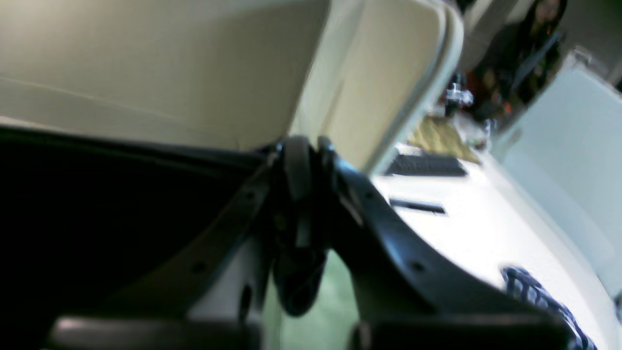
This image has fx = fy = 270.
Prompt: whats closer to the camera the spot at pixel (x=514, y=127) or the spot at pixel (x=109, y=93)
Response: The spot at pixel (x=109, y=93).

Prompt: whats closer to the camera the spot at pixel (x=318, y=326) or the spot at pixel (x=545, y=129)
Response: The spot at pixel (x=318, y=326).

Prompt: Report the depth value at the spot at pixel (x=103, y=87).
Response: 19.7 in.

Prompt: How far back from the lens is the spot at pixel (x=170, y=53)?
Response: 18.7 in.

